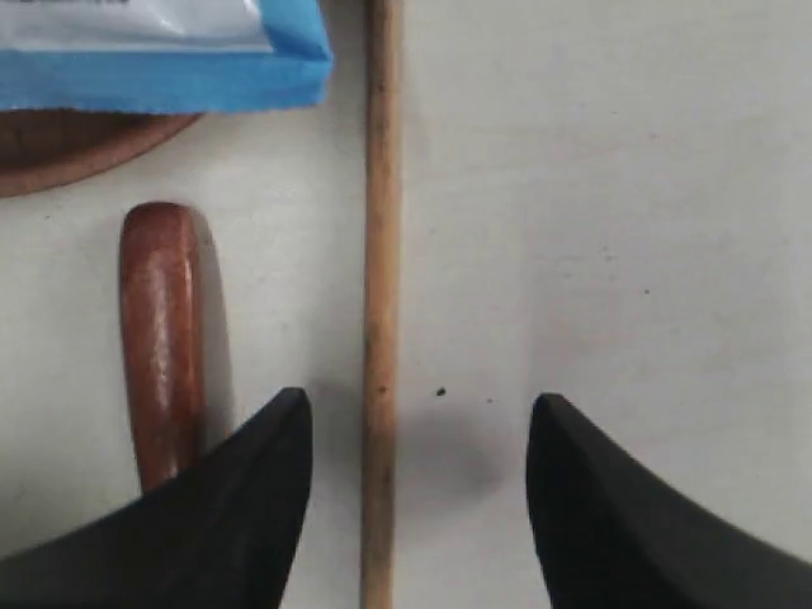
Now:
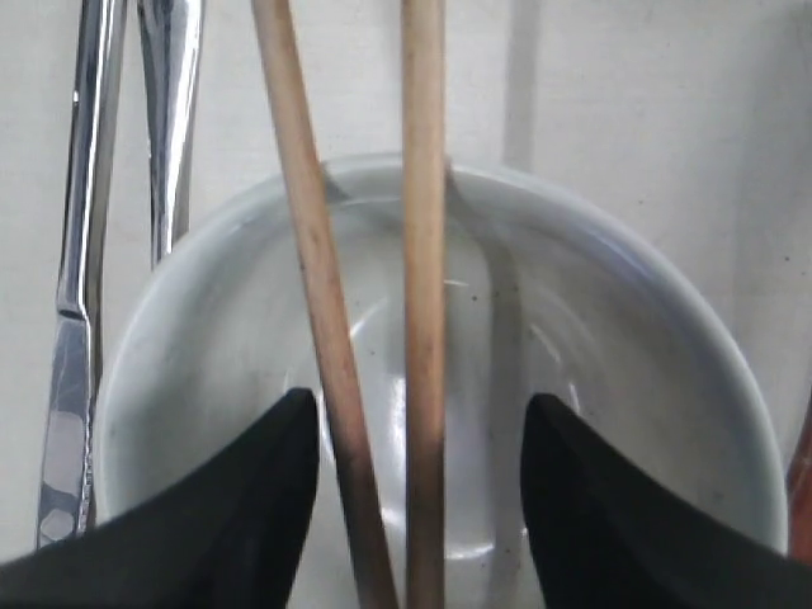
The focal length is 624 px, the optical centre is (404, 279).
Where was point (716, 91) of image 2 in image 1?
[25, 332]
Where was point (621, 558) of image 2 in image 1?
on the gripper
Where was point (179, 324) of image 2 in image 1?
out of view
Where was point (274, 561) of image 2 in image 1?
on the gripper
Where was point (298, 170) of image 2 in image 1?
moved
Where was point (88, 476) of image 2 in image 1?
out of view
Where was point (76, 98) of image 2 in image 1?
out of view
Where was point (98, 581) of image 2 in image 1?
on the gripper
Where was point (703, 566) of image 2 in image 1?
on the gripper
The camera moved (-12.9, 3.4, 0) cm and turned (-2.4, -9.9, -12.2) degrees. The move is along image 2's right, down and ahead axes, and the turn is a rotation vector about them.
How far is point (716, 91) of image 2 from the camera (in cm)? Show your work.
Match in image 1: (25, 332)
Lens distortion: small
Corrected for the turn = (25, 332) rotated by (2.4, 9.9, 12.2) degrees = (159, 239)
Parallax in x = 159 − 716 = -557 px
Pixels from centre = 159 − 404 = -245 px
Depth = (focal length × move right − pixels from centre × move ahead) ÷ parallax = (624 × (-12.9) − (-245) × 0) ÷ (-557) = (-8049.6 − 0) ÷ (-557) = -8049.6 ÷ (-557) = 14.5 cm
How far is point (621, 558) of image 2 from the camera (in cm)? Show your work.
Match in image 1: it moves with the camera, so can't triangulate
Estimated depth ≈ 7.0 cm
